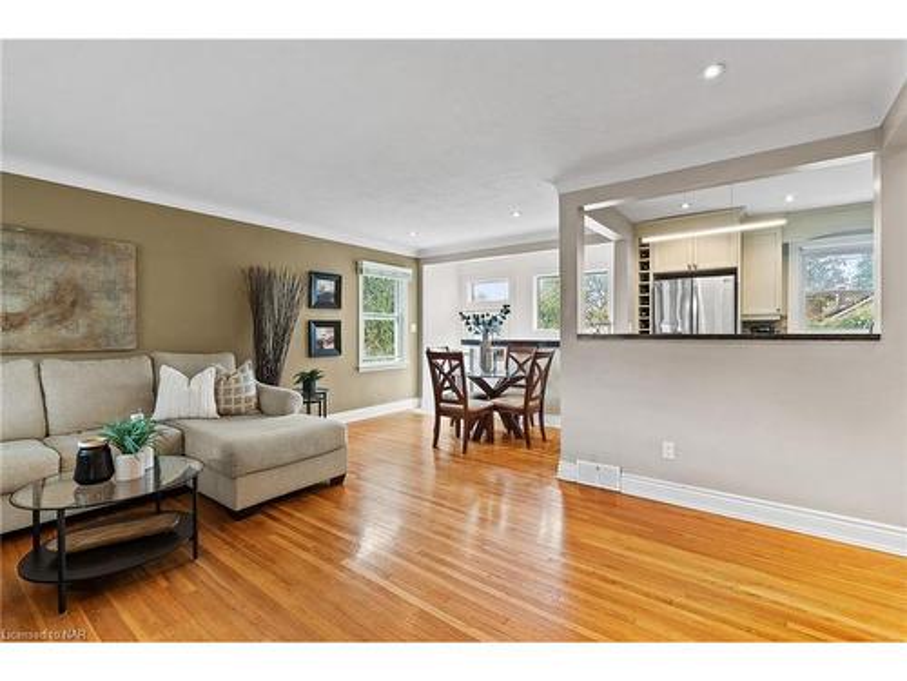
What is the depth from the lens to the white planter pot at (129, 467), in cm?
216.2
